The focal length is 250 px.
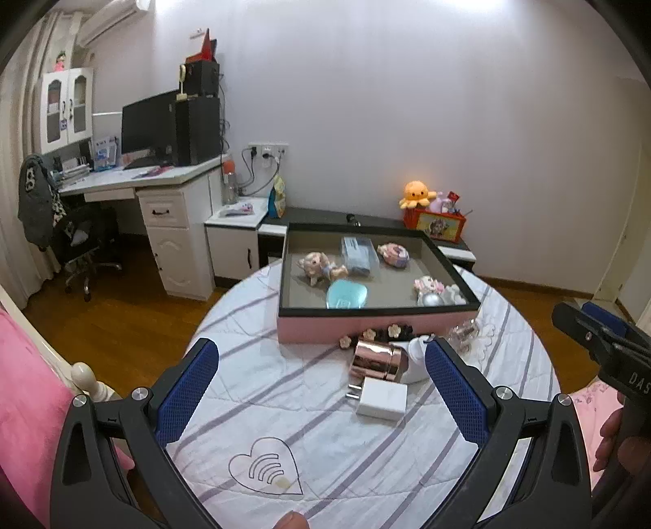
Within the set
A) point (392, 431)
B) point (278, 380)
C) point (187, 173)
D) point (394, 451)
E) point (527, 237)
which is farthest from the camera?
point (527, 237)

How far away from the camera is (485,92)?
97.3cm

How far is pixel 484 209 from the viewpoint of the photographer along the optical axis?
4.540ft

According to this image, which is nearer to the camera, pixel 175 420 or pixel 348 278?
pixel 175 420

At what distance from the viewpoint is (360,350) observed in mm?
260

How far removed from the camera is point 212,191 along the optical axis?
126.5 cm

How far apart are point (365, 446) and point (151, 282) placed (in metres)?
1.70

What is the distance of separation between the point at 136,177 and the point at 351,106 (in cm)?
121.7

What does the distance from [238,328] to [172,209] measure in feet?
3.24

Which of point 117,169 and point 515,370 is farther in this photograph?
point 117,169

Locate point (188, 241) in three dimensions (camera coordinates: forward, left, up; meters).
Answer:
(1.121, 0.645, 0.129)

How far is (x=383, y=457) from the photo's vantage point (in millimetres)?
186

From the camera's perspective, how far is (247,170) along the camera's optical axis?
4.661ft

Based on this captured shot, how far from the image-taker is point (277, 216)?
1373 millimetres

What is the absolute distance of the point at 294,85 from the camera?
44.46 inches

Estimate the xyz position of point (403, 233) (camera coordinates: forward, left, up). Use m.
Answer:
(0.495, -0.174, 0.070)

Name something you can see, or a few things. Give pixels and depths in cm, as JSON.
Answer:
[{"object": "teal heart-shaped case", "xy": [347, 295], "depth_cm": 33.4}, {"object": "flowered hair clip", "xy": [376, 334], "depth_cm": 29.6}, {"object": "white charger block", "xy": [383, 398], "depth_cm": 22.5}, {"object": "monitor", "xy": [151, 126], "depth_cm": 112.7}, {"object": "rose-gold cylinder", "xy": [379, 360], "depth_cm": 25.3}, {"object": "white striped quilted cover", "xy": [305, 440], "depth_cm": 20.2}]

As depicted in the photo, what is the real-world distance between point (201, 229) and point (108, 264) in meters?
0.96
